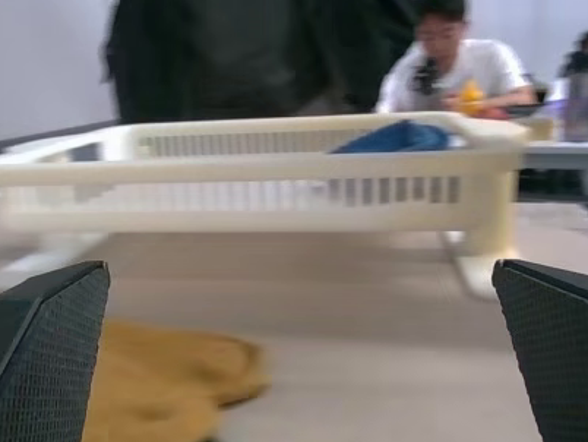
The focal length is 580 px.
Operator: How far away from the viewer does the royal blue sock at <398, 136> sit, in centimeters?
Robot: Looks like 41.0 cm.
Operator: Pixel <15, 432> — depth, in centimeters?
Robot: Roughly 6.2 cm from the viewpoint.
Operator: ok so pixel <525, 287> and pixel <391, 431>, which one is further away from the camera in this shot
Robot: Pixel <391, 431> is further.
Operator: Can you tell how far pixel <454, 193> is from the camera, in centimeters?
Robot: Pixel <454, 193> sits about 32.9 cm away.
